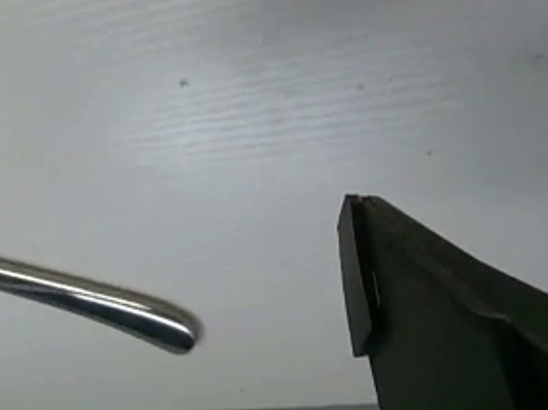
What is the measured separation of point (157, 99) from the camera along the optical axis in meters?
0.235

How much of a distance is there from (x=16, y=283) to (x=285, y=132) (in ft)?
0.425

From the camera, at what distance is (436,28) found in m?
0.206

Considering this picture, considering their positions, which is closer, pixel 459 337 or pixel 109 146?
pixel 459 337

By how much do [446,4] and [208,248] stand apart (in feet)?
0.375

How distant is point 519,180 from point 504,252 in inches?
1.01

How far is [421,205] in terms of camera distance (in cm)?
23.9

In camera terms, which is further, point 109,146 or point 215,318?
point 215,318

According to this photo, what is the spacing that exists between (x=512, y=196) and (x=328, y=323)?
0.257 feet

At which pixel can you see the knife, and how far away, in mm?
[33, 289], 291 mm

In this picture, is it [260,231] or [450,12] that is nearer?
[450,12]

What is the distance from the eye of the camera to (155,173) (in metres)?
0.250

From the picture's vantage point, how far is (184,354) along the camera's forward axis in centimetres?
29.3

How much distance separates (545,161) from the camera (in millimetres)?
222

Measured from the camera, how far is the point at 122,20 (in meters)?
0.222

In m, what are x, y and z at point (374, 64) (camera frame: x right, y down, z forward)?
(0.028, -0.040, 0.215)

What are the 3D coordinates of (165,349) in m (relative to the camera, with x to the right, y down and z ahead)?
(-0.042, 0.054, 0.293)

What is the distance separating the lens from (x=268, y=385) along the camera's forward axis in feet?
0.968
